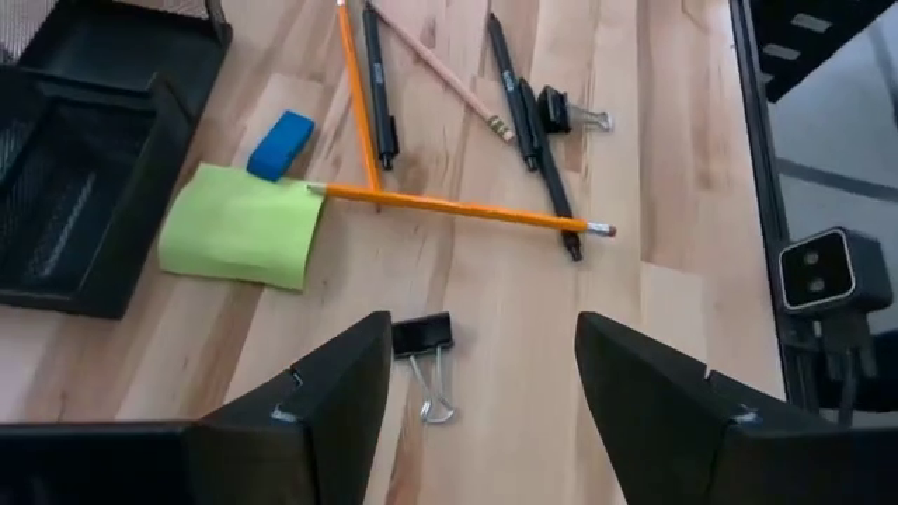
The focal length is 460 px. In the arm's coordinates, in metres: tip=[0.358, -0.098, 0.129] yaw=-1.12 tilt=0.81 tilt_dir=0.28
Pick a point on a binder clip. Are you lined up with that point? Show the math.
Binder clip: at (420, 337)
Spot straight below the gripper: (426, 409)
Error right in the image ≈ -0.004 m
Error up in the image ≈ 0.037 m
Image right, in the arm's axes = (cos(yaw), sin(yaw)) = (cos(-1.12), sin(-1.12)) = (0.436, -0.900)
Image up, in the arm's axes = (-sin(yaw), cos(yaw)) = (0.900, 0.436)
Move = error right * image right + error up * image up = -0.004 * (0.436, -0.900) + 0.037 * (0.900, 0.436) = (0.032, 0.020) m
Target = tip + move = (0.358, -0.098) + (0.032, 0.020) = (0.390, -0.078) m
Distance to move = sqrt(0.032^2 + 0.020^2) = 0.038 m
Lined up (within 0.02 m)? 0.038 >= 0.02, so no
